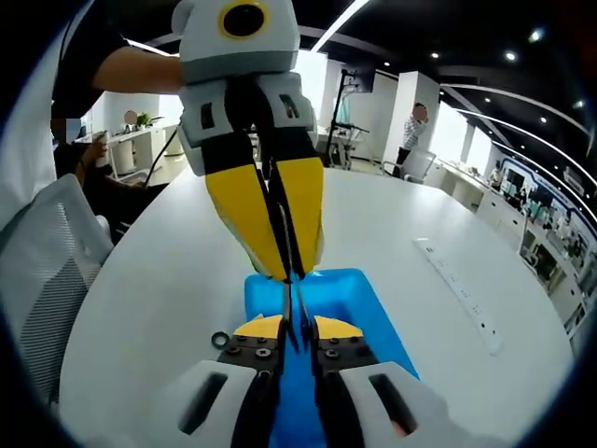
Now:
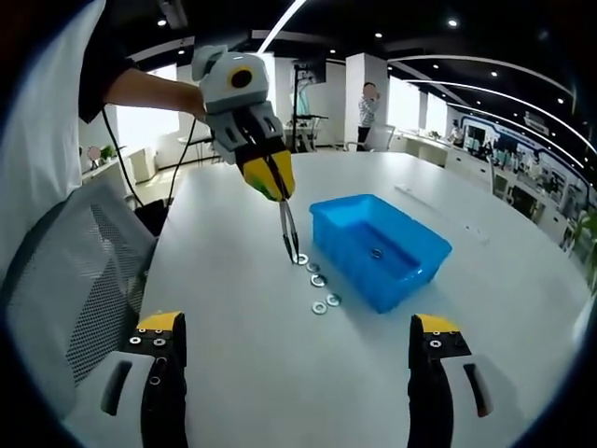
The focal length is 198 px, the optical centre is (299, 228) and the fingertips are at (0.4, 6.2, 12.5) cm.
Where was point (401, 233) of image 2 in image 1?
[373, 334]
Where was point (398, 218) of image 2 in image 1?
[376, 314]
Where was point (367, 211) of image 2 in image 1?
[349, 290]
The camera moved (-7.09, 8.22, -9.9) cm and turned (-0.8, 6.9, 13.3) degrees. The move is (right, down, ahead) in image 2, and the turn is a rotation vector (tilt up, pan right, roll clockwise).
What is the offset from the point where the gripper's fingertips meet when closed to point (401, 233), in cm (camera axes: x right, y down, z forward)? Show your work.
In image 1: (373, 334)
Lens distortion: too large to triangulate
Depth by eye ≈ 26.2 cm
Right of the camera ≈ 15.0 cm
Down from the camera ≈ 0.8 cm
Offset = (right, down, depth) − fingertips = (15.0, 0.8, 26.2) − (0.4, 6.2, 12.5) = (14.6, -5.4, 13.7) cm
Between the fingers? no
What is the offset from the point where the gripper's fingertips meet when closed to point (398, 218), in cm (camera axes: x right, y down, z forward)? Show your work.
In image 1: (376, 314)
Lens distortion: too large to triangulate
Depth by eye ≈ 26.5 cm
Right of the camera ≈ 14.6 cm
Down from the camera ≈ -1.4 cm
Offset = (right, down, depth) − fingertips = (14.6, -1.4, 26.5) − (0.4, 6.2, 12.5) = (14.2, -7.6, 14.0) cm
Between the fingers? no
